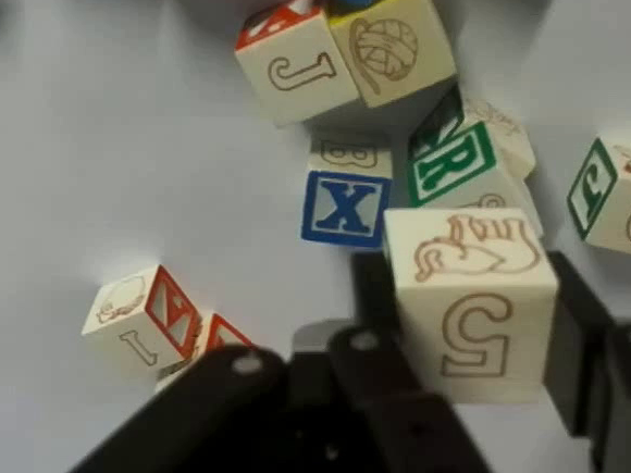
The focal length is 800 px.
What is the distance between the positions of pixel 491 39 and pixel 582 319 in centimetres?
15.2

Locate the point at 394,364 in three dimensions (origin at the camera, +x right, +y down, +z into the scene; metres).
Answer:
(0.012, 0.019, 0.121)

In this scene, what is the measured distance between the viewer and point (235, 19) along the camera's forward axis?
0.875 ft

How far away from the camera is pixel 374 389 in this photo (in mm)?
112

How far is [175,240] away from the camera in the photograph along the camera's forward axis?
0.322 m

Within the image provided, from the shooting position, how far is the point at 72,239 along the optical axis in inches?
12.80

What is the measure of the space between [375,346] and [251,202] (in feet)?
0.621

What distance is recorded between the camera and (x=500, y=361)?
157 mm

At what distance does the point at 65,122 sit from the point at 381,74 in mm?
123

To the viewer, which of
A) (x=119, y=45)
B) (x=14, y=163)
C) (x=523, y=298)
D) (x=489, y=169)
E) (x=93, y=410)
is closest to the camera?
(x=523, y=298)

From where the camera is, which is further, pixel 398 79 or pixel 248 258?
pixel 248 258

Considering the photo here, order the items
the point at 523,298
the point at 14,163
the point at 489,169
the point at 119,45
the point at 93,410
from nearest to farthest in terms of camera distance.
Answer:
the point at 523,298, the point at 489,169, the point at 119,45, the point at 14,163, the point at 93,410

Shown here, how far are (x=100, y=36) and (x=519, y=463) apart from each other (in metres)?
0.276

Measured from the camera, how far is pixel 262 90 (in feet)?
0.819

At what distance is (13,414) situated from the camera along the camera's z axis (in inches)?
15.32

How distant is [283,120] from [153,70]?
0.057 m

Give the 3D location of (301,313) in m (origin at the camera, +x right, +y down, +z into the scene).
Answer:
(-0.006, 0.033, 0.341)

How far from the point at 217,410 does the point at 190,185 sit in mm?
205

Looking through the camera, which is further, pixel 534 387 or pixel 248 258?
pixel 248 258

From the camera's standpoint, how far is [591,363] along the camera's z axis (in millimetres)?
135

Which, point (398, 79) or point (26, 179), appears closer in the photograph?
point (398, 79)

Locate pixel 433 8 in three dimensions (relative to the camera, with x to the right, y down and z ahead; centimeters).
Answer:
(3.6, -6.9, 24.0)

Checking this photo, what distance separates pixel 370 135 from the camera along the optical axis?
0.949ft
